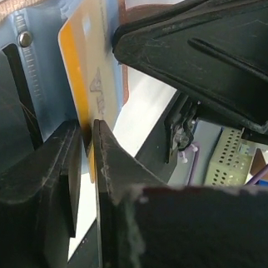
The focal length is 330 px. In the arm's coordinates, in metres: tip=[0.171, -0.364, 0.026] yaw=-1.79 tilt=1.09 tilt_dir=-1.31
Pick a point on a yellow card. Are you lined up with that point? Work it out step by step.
Yellow card: at (92, 62)
Going straight down, the gripper lands at: (67, 116)
Gap right in the picture ≈ 0.010 m
Gap up in the picture ≈ 0.025 m
Picture right, in the arm's axes = (cos(yaw), sin(yaw)) = (cos(-1.79), sin(-1.79)) = (-0.217, -0.976)
Picture up, in the arm's axes = (-sin(yaw), cos(yaw)) = (0.976, -0.217)
Move = gap right · picture right + gap up · picture up = 0.010 · (-0.217, -0.976) + 0.025 · (0.976, -0.217) = (0.022, -0.015) m
Target = tip + move = (0.171, -0.364) + (0.022, -0.015) = (0.193, -0.379) m
Length of the move = √(0.022² + (-0.015)²) = 0.027 m
Lined up (within 0.02 m)? 0.027 ≥ 0.02, so no
